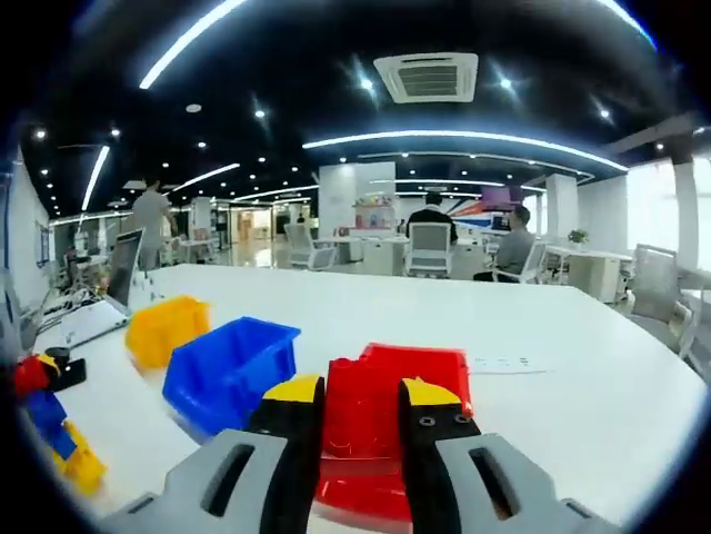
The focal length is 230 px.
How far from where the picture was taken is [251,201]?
14.933ft

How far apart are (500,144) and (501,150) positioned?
14.78 inches

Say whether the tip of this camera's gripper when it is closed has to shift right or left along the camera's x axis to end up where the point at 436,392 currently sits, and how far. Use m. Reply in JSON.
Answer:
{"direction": "right", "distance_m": 0.022}

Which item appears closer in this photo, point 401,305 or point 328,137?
point 401,305

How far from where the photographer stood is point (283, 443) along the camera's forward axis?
0.052 metres

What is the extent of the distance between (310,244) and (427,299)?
7.262 feet

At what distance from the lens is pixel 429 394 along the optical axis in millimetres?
87

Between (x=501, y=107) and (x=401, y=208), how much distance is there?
297.0 centimetres

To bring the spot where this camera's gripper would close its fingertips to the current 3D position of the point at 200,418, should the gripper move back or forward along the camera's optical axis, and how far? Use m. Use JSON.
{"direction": "forward", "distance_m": 0.028}

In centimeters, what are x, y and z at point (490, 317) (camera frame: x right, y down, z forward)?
(31.4, 11.6, 49.5)

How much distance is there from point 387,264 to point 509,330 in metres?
2.708

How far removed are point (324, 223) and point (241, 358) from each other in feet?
14.862

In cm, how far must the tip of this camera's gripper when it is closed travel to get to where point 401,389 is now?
2.8

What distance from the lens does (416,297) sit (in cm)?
66.8

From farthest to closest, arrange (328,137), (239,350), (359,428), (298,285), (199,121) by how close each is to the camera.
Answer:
(328,137) → (199,121) → (298,285) → (239,350) → (359,428)

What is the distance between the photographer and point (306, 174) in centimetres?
457.6

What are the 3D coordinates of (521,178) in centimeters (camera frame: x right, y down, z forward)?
(394.0, -221.4, 441.6)

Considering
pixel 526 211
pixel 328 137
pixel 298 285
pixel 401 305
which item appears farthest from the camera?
pixel 328 137

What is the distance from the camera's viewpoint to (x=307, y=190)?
461.2 cm

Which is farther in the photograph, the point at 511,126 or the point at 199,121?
the point at 511,126

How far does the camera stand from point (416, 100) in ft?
7.045

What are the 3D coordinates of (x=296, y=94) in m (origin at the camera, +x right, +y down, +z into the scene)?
(-0.806, -2.201, 2.260)

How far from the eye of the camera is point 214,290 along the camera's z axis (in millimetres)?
732

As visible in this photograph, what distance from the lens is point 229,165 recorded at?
13.653 ft

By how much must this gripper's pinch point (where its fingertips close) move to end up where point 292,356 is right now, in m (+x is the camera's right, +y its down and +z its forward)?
(-0.099, 0.058, 0.153)

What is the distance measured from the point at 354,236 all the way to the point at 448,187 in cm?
246.5

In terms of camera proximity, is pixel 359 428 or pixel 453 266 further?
pixel 453 266
